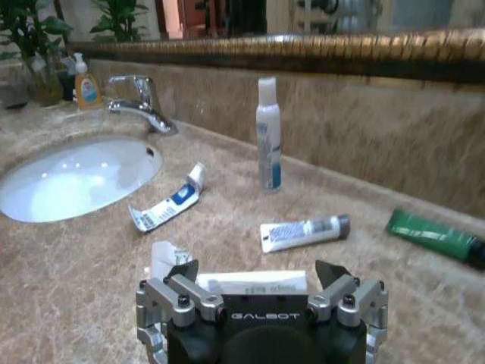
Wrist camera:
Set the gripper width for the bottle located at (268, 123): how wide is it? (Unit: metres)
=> 0.036
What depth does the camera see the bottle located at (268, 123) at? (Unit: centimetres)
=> 38.3
